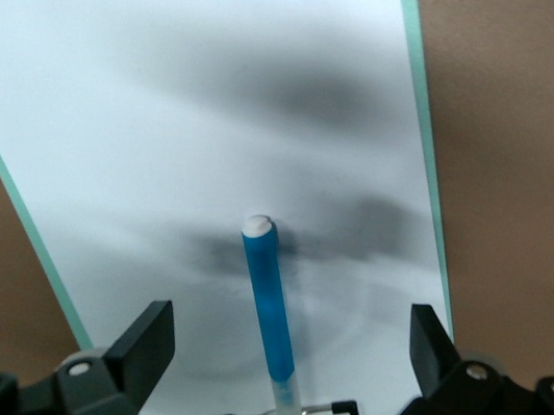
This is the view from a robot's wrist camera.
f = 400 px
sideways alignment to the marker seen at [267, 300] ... 18 mm to the left
